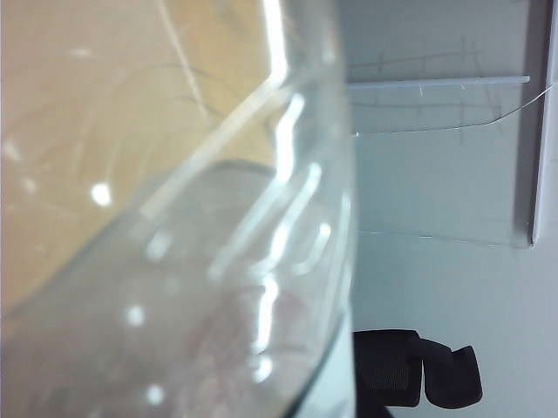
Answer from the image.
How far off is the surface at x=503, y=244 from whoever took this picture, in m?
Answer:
1.570
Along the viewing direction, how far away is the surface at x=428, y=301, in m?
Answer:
1.665
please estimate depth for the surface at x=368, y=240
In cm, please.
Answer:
169.7
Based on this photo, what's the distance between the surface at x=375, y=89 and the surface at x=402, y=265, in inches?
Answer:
29.1
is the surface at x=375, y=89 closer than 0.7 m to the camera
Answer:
No
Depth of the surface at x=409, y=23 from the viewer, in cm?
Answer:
154.7
